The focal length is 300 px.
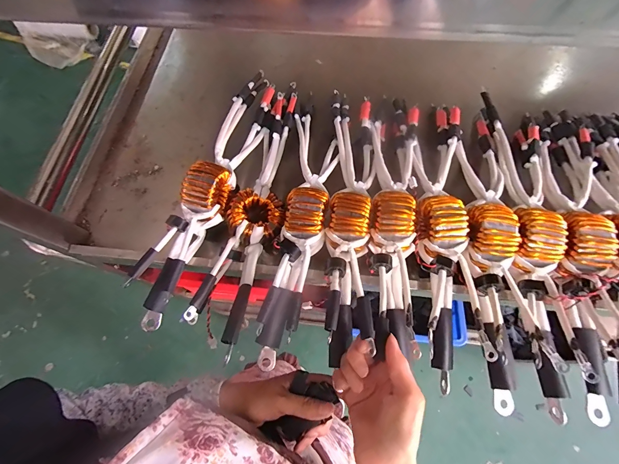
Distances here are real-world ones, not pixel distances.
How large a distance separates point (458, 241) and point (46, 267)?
1.695 m

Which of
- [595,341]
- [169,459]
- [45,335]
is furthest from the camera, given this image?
[45,335]

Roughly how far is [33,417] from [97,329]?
1.201 metres

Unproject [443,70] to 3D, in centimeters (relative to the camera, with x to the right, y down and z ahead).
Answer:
(26.7, -32.1, 59.9)

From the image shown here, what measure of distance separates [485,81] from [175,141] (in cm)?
59.3

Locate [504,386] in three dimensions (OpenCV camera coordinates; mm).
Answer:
(207, 164, 321)

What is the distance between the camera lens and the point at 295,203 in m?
0.367

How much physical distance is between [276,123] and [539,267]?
411mm

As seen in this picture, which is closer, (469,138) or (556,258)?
(556,258)

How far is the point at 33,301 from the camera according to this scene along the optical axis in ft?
4.321

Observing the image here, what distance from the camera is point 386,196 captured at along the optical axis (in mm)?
371

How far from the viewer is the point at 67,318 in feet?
4.306

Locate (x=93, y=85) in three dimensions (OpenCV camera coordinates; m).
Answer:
(-0.405, -0.274, 0.566)

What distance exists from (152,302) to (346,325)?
0.816ft

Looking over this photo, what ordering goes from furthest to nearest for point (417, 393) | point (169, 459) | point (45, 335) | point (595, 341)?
point (45, 335) > point (595, 341) > point (417, 393) > point (169, 459)

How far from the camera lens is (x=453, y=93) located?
0.605 meters

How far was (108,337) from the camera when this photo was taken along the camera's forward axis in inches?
49.79

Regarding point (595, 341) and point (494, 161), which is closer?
point (595, 341)

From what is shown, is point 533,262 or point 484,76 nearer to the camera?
point 533,262

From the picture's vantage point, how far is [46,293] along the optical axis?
4.387ft

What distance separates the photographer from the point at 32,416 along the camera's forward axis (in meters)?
0.295

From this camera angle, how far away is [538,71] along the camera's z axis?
0.542 metres

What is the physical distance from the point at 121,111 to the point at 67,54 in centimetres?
189.3
